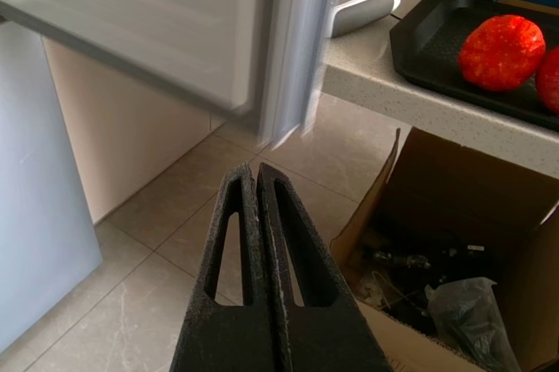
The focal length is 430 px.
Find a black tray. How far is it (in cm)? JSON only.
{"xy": [429, 33], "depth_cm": 57.1}
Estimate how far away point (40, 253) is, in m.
1.020
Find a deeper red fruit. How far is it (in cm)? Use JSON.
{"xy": [503, 51], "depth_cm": 44.5}
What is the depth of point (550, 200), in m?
1.079
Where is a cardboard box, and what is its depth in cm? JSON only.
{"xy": [450, 188], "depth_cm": 119.0}
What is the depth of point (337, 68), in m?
0.517
